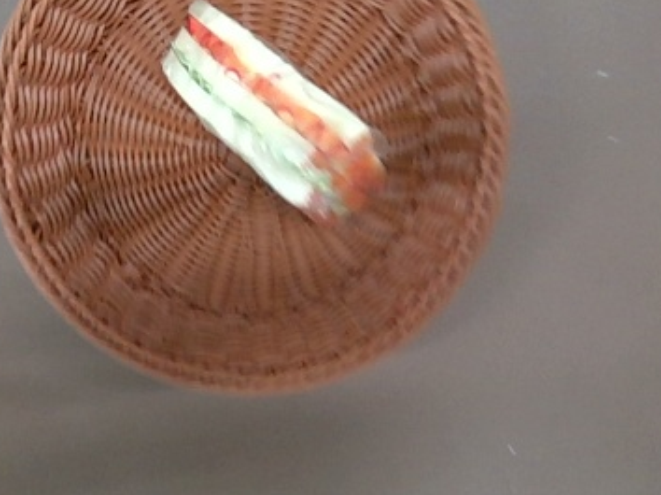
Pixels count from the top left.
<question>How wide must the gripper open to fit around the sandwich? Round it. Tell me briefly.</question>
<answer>Somewhere near 5 cm.</answer>
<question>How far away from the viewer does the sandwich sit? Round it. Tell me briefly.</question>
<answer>Depth: 35 cm.</answer>
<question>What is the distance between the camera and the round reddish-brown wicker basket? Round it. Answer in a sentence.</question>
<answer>The round reddish-brown wicker basket sits about 45 cm away.</answer>
